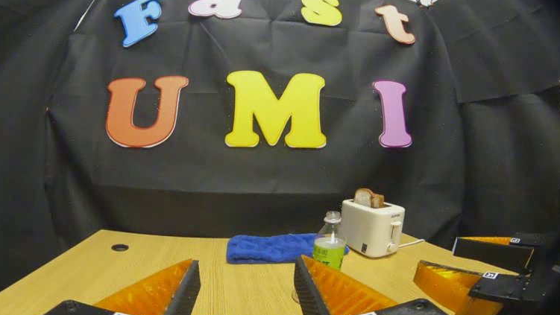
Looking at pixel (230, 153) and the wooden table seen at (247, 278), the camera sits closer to the wooden table seen at (247, 278).
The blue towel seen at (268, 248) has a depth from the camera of 574 millimetres.
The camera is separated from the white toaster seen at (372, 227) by 549 millimetres.
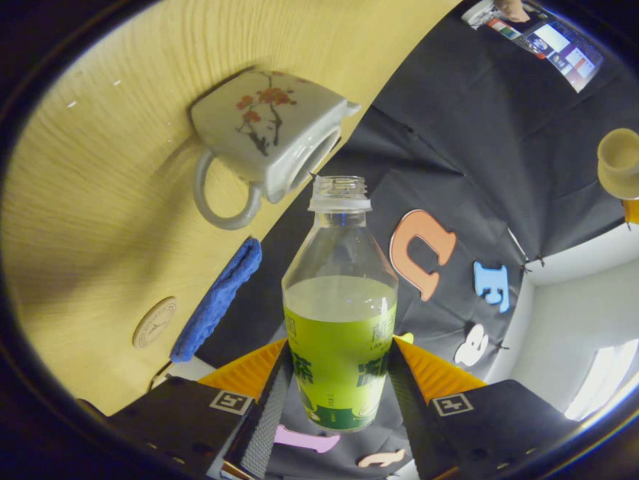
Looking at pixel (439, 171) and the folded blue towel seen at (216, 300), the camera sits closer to the folded blue towel seen at (216, 300).
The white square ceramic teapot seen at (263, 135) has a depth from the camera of 81 millimetres.
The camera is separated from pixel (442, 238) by 871 millimetres.
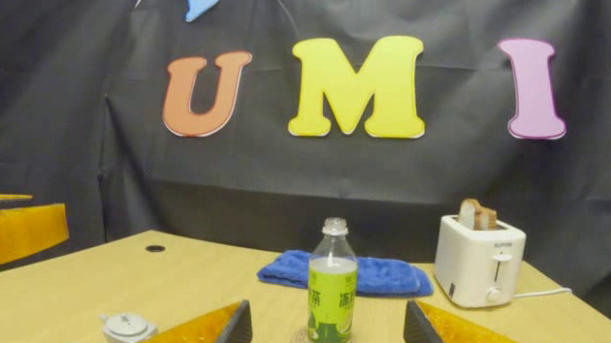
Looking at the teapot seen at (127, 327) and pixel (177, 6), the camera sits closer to the teapot seen at (127, 327).
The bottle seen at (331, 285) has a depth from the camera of 348 millimetres.
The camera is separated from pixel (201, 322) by 122 millimetres.
